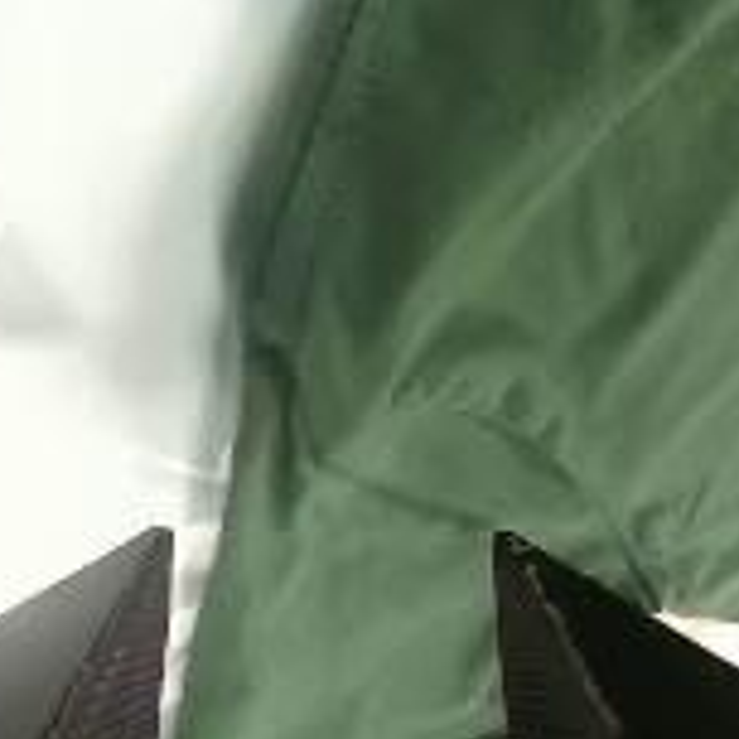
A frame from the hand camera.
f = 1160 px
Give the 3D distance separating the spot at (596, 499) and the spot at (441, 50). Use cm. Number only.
18.3
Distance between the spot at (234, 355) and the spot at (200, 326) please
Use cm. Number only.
1.2
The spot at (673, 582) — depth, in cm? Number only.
43.7
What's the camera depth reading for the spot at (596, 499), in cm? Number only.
33.9
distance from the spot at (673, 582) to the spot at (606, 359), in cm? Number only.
17.8
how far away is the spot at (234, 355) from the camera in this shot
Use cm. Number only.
20.1
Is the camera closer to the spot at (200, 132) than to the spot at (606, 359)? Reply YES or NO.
YES.
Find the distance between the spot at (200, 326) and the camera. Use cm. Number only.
19.2
